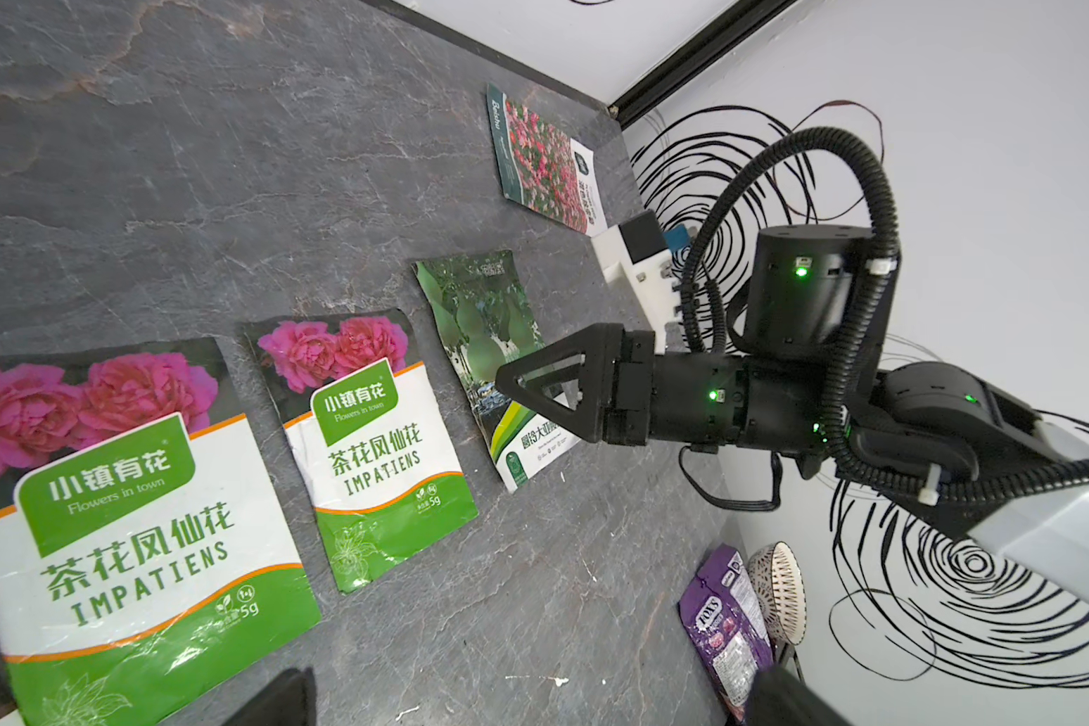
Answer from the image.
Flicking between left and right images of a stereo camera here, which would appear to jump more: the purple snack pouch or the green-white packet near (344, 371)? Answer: The green-white packet
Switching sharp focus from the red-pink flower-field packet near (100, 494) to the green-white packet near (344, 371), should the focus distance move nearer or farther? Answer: Farther
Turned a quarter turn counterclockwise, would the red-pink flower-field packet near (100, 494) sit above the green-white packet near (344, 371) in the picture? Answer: No
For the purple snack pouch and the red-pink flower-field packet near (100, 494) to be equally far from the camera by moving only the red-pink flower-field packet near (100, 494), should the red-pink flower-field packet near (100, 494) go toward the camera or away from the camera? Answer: Away from the camera
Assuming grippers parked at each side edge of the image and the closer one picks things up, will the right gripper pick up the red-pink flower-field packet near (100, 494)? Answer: No
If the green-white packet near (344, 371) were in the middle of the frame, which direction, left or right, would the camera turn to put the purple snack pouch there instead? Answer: Right
